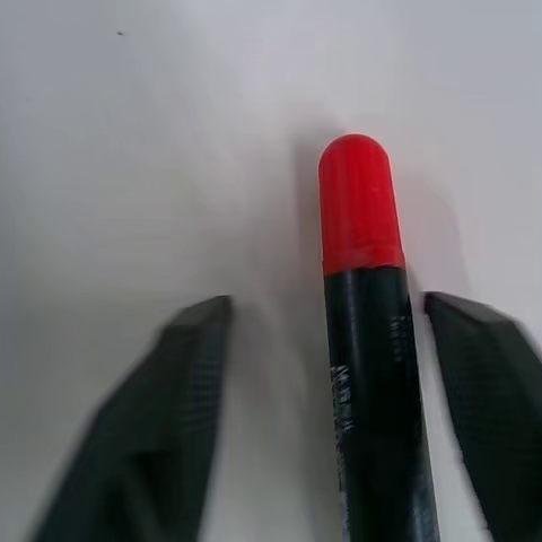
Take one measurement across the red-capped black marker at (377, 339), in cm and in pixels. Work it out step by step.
True size ≈ 1.7 cm
Edge pixels: (329, 345), (413, 335)
Size in pixels = √((413 − 329)² + (345 − 335)²) = 85 px
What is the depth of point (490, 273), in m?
0.109
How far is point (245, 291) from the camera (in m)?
0.105
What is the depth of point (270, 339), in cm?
10.2
